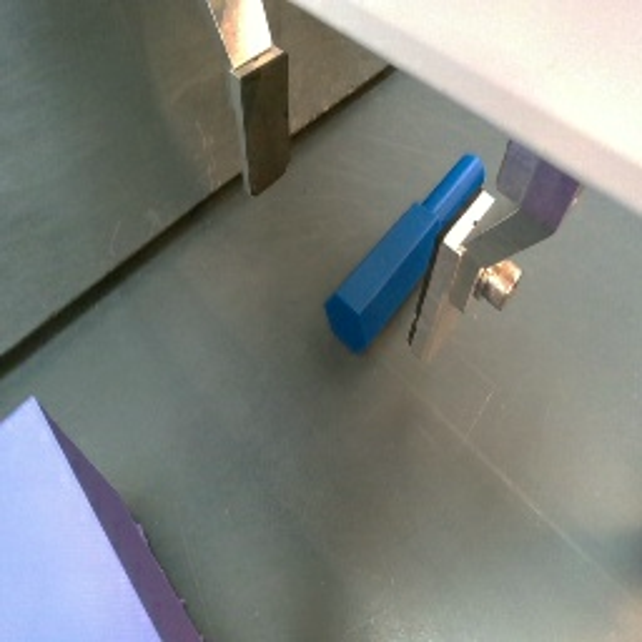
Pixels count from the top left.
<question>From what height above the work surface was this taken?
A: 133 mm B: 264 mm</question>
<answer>A</answer>
